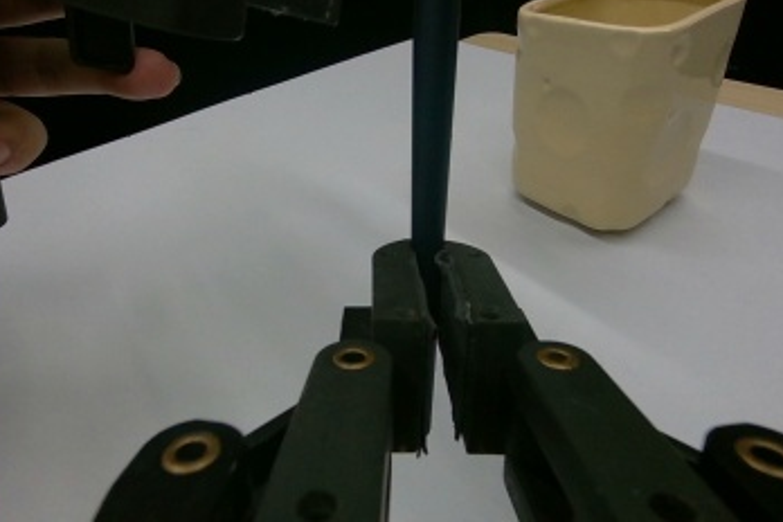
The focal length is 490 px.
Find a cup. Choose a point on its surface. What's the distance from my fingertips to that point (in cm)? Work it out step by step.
Where the fingertips would meet: pixel (422, 280), depth ≈ 11.2 cm
Cup: pixel (624, 43), depth ≈ 19.9 cm
Forward = object depth - fingertip depth = 19.9 - 11.2 = 8.7 cm
Right of the fingertips ≈ 9.0 cm
Down from the fingertips ≈ -9.2 cm
Distance = √(forward² + right² + down²) = √(8.7² + 9.0² + (-9.2)²) = 15.5 cm
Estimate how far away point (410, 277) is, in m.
0.079
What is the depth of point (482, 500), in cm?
16.6
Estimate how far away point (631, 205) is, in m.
0.246
